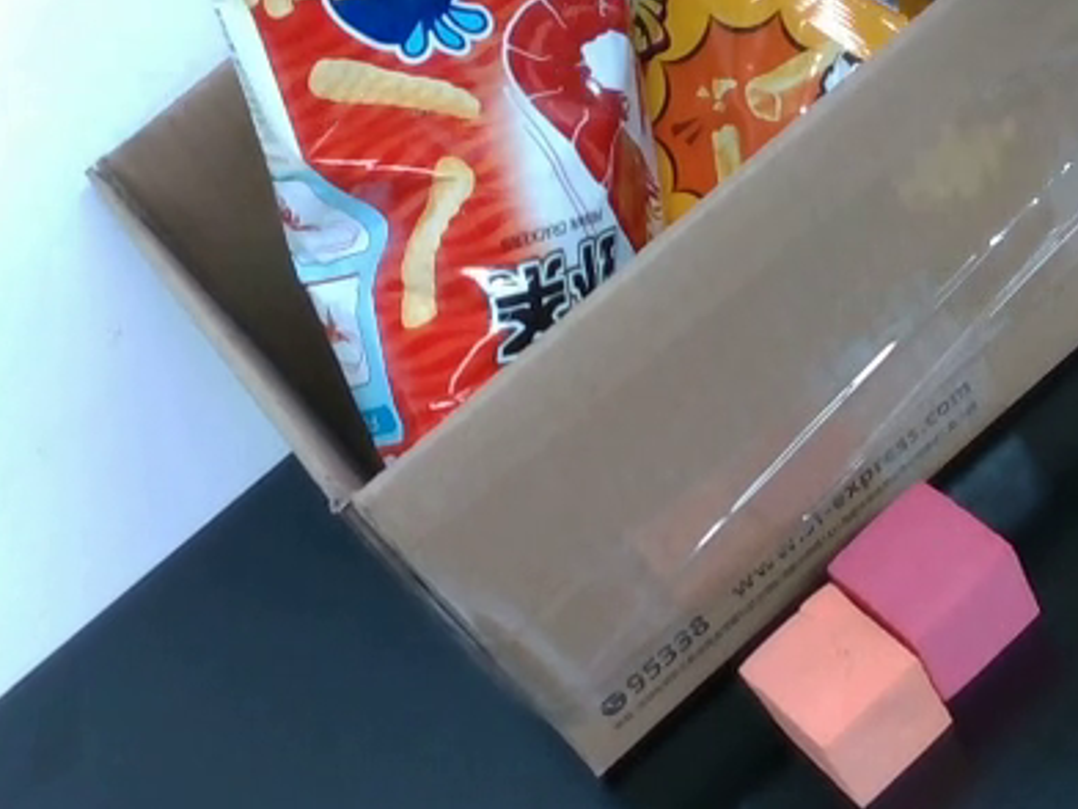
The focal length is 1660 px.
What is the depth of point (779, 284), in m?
0.432
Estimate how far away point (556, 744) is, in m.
0.511
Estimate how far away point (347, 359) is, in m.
0.449
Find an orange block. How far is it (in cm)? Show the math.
Position in the image: (851, 697)
Opposite edges: (784, 626), (913, 761)
Apparent size = √((913 − 784)² + (761 − 626)²) = 187 px
True size ≈ 5.0 cm
Distance = focal length × true size ÷ apparent size = 1660 × 5.0 ÷ 187 = 44.4 cm
